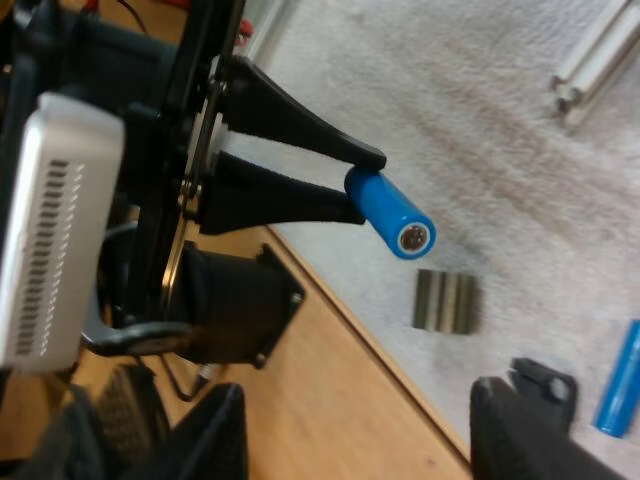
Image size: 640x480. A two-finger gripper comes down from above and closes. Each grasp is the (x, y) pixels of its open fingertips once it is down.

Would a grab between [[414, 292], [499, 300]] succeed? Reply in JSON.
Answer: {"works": true}

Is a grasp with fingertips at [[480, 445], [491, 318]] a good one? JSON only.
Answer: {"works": false, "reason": "misses"}

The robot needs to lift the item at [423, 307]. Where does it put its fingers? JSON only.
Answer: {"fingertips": [[444, 344], [452, 261]]}

